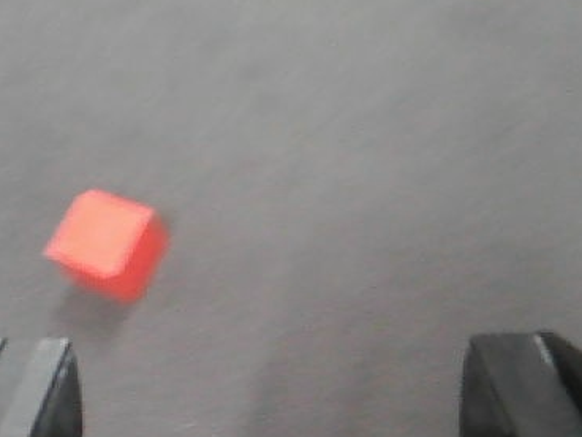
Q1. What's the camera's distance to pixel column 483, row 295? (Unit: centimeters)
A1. 35.9 cm.

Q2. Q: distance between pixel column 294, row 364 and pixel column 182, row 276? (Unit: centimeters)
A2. 6.9 cm.

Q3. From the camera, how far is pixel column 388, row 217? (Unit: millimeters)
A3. 381 mm.

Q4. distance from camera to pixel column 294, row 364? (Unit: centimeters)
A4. 35.2 cm.

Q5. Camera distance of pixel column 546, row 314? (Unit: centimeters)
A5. 35.3 cm.

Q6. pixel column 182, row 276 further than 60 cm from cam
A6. No.

